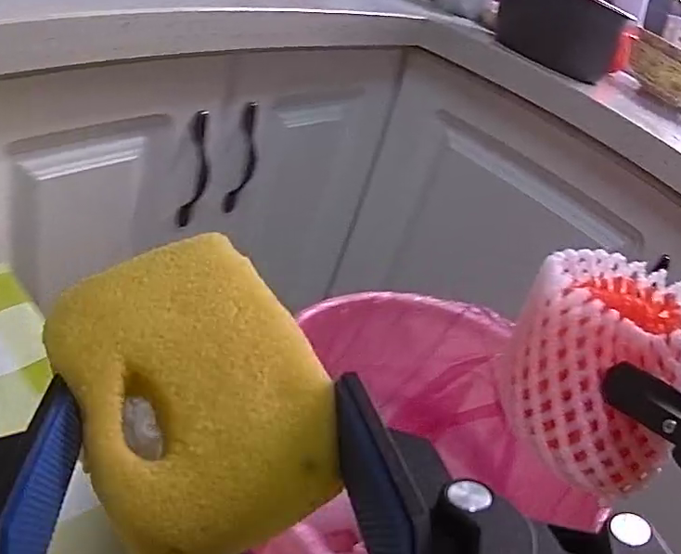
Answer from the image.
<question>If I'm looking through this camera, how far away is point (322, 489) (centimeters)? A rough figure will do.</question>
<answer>11</answer>
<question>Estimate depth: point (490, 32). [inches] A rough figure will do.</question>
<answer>28</answer>
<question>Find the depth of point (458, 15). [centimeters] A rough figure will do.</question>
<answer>78</answer>
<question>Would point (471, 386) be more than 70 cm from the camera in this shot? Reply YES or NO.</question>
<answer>NO</answer>
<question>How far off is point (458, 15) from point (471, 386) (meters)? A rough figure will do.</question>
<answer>0.58</answer>
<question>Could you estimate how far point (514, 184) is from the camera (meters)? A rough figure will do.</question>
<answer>0.70</answer>
